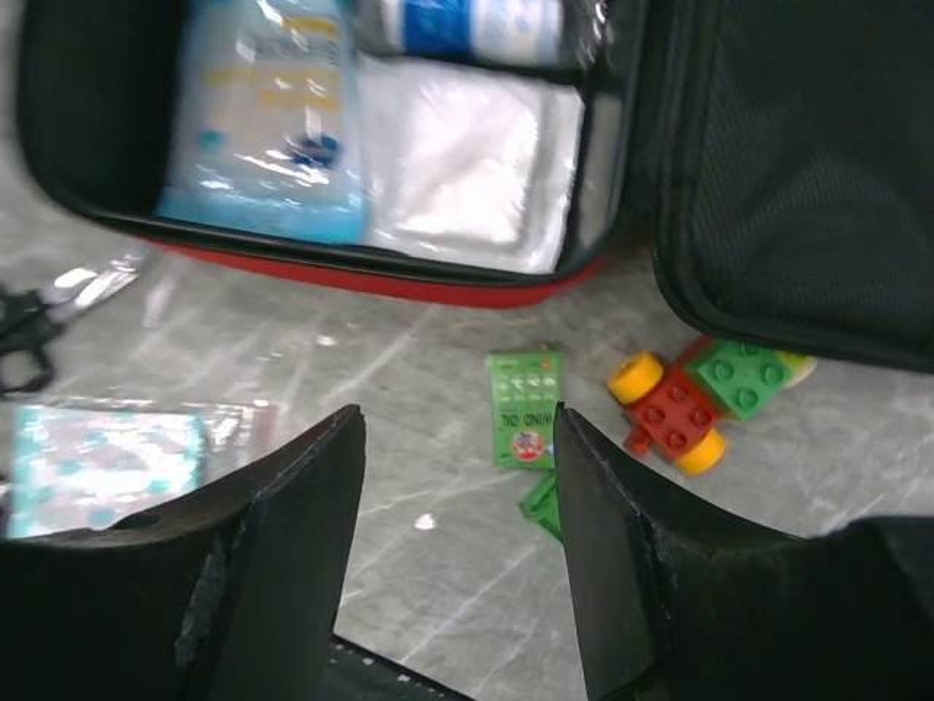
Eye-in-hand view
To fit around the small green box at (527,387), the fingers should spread 0.030 m.
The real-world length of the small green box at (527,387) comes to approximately 0.056 m.
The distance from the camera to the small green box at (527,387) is 0.280 m.
